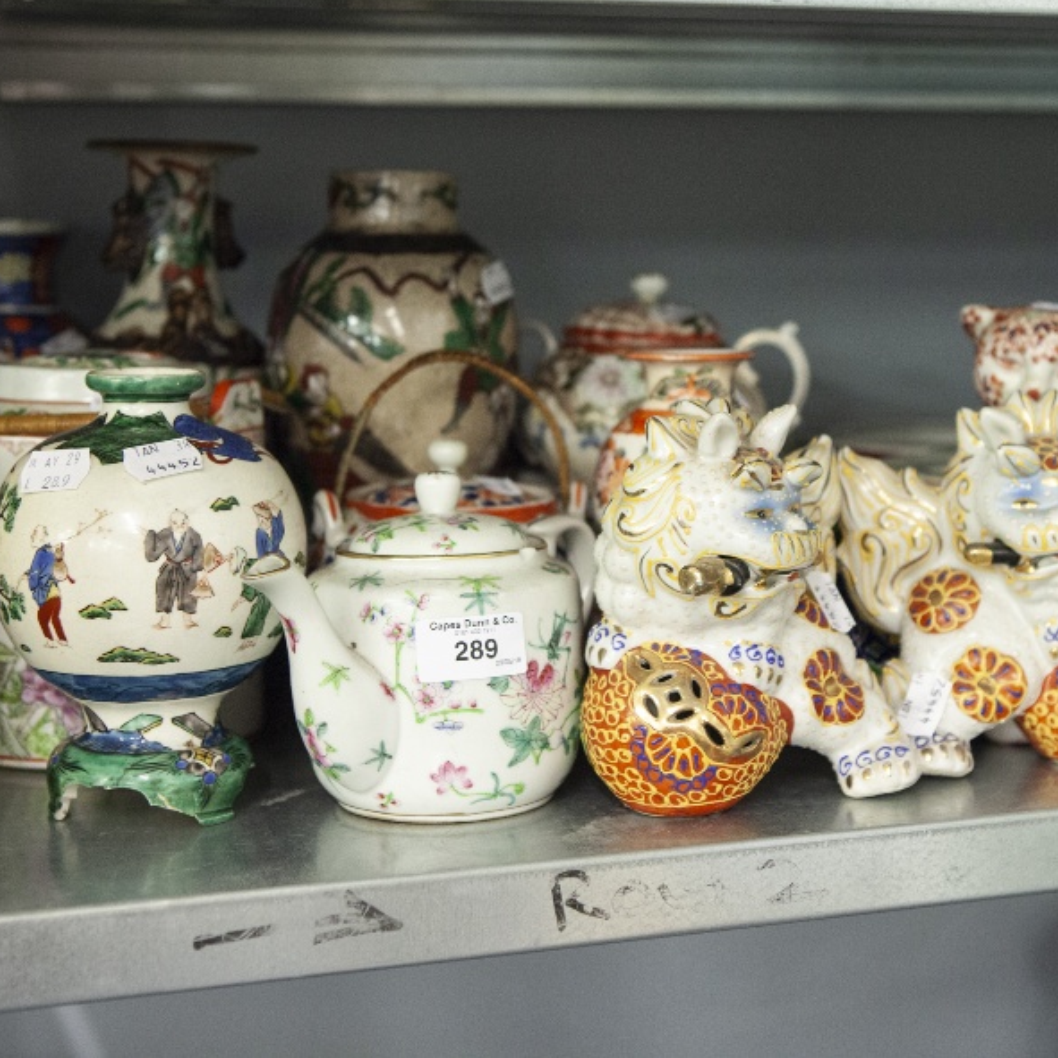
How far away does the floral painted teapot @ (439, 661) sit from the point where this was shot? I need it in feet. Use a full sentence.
The floral painted teapot @ (439, 661) has a depth from the camera of 3.8 ft.
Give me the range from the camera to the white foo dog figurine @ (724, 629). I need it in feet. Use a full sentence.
The white foo dog figurine @ (724, 629) is at a depth of 3.9 ft.
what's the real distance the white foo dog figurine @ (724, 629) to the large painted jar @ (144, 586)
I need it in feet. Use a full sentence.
The distance from the white foo dog figurine @ (724, 629) to the large painted jar @ (144, 586) is 0.8 ft.
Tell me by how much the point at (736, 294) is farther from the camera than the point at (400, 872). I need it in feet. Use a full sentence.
The depth gap between the point at (400, 872) and the farther point at (736, 294) is 1.8 ft.
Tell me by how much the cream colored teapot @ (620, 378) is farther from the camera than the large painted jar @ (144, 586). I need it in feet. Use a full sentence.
Subtracting the depth of the large painted jar @ (144, 586) from that of the cream colored teapot @ (620, 378) gives 0.9 ft.
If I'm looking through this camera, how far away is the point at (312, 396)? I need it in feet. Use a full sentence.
The range from the camera to the point at (312, 396) is 4.5 ft.
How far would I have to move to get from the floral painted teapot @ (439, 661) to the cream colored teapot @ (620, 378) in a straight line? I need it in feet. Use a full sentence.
The Euclidean distance from the floral painted teapot @ (439, 661) to the cream colored teapot @ (620, 378) measures 1.0 ft.
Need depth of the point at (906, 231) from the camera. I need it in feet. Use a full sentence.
As far as I can tell, the point at (906, 231) is 5.5 ft from the camera.
